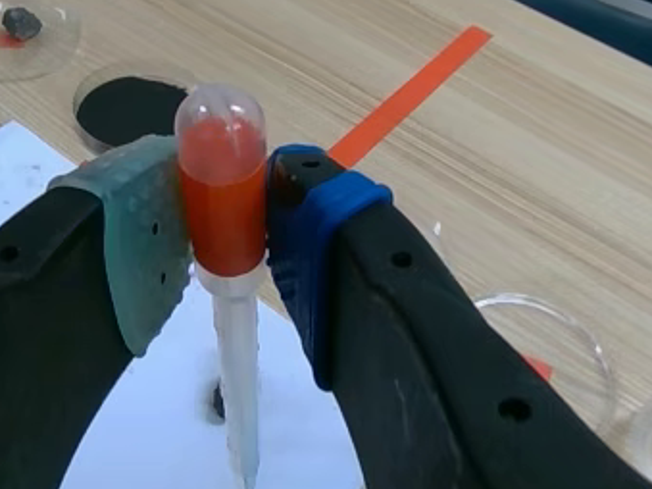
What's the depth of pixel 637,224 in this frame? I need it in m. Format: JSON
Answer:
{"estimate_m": 0.496}
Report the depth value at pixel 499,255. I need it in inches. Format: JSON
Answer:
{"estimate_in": 18.2}
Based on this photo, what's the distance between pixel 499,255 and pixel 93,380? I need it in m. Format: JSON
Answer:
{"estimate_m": 0.386}
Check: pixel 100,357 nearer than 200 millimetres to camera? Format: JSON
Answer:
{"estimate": true}
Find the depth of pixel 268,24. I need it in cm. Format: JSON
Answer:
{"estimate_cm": 56.5}
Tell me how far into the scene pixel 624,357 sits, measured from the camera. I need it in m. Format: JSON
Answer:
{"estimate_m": 0.430}
